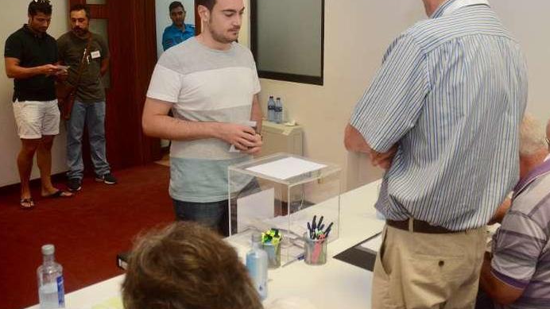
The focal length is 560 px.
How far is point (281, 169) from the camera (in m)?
2.197
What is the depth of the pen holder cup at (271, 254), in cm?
198.0
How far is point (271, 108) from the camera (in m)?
4.895
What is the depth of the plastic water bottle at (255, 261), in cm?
174.1
